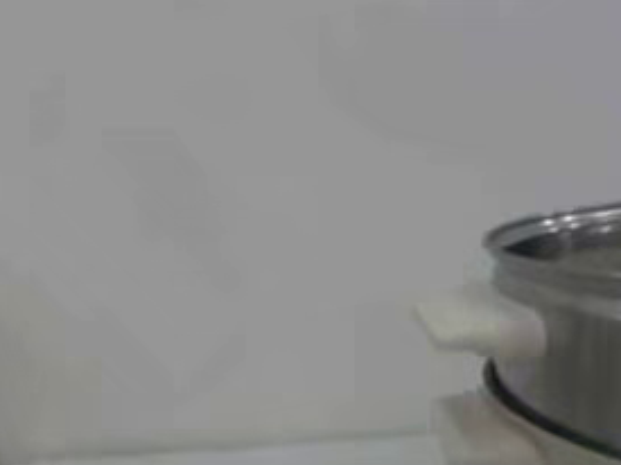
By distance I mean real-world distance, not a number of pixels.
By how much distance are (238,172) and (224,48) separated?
109 millimetres

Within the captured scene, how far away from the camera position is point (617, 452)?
1.001 feet

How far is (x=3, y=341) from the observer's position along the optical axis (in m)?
0.679

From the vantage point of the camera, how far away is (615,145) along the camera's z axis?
692 mm

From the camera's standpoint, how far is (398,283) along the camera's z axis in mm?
693

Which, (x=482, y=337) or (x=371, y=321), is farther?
(x=371, y=321)

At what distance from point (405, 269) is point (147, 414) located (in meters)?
0.276

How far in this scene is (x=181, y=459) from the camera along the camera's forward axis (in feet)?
2.171

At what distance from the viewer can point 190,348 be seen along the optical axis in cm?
68.8

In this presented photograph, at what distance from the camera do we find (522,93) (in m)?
0.685

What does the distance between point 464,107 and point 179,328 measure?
0.318m

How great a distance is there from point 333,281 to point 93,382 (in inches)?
9.74

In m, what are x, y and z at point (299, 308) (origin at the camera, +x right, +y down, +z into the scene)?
(-0.012, 0.070, 0.690)

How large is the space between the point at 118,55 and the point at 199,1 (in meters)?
0.086

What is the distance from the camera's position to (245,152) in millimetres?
677

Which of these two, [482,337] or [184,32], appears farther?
[184,32]

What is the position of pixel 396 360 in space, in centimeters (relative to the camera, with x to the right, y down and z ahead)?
(7.6, 11.8, 69.8)

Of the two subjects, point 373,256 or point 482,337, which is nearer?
point 482,337

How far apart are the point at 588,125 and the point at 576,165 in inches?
1.36

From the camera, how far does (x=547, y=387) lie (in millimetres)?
335

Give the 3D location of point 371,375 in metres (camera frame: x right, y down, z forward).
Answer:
(0.054, 0.133, 0.698)
